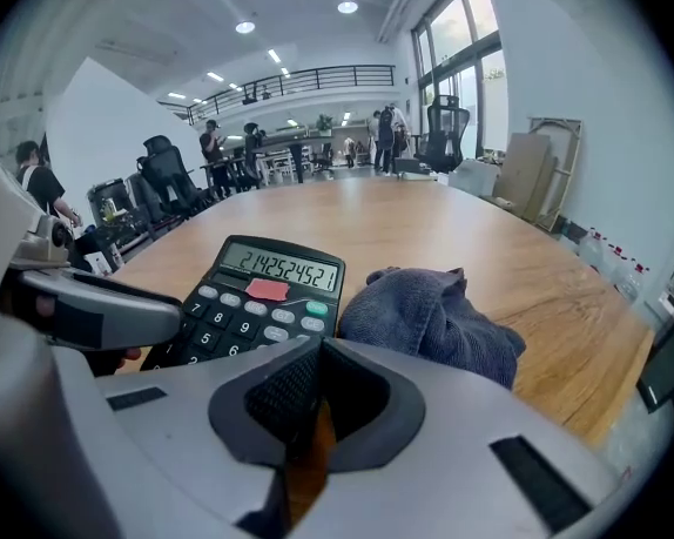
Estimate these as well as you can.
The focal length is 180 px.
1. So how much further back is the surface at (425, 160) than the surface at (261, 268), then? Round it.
161cm
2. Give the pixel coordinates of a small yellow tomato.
Small yellow tomato not visible
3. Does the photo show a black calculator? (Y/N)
Y
